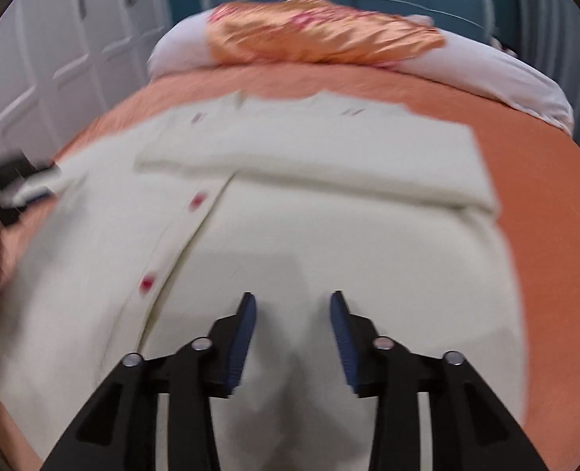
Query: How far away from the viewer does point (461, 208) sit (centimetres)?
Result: About 17.6 cm
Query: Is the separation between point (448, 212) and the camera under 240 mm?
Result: Yes
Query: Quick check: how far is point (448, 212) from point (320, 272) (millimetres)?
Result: About 127 mm
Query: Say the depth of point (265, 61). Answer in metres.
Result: About 0.628 m
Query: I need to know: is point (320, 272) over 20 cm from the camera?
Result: No
